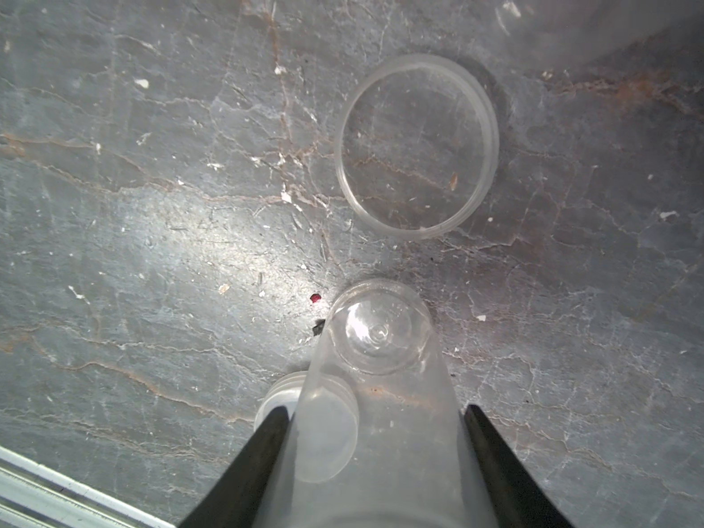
> So is the red crumb seen at (314, 297) closer to the fingertips, or the lid seen at (416, 143)? Return JSON.
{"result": "red crumb"}
